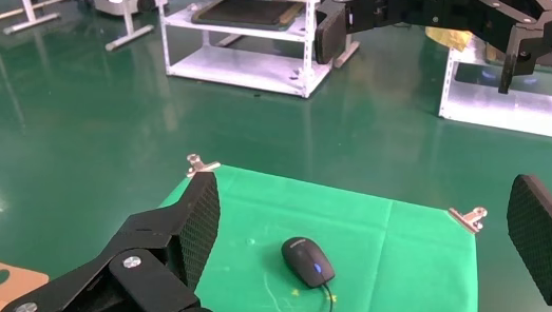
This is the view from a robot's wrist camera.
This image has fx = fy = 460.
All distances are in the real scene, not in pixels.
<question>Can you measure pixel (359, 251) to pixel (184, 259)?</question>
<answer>70.0 cm.</answer>
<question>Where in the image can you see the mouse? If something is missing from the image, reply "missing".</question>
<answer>(308, 260)</answer>
